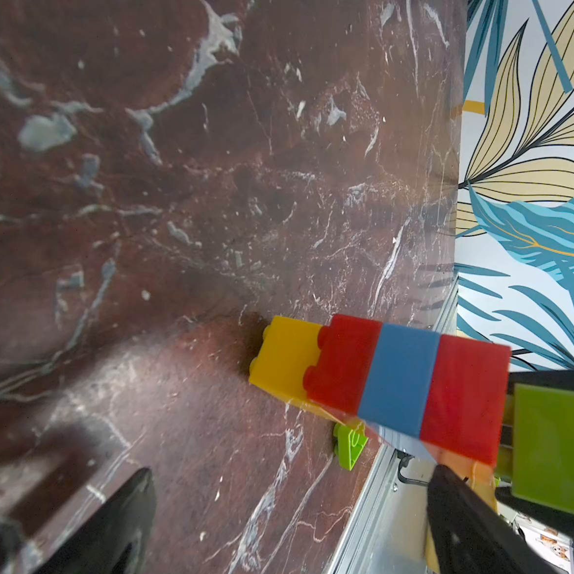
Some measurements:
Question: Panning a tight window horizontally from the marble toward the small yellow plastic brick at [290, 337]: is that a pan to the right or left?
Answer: Right.

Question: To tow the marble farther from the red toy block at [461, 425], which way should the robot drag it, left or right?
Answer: Left.

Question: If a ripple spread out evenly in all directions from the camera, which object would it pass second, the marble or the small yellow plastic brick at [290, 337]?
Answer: The small yellow plastic brick.

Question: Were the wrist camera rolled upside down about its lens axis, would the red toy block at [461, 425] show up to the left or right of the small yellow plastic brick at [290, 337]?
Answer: Left.

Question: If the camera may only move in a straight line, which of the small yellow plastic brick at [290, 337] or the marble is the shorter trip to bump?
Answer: The marble.

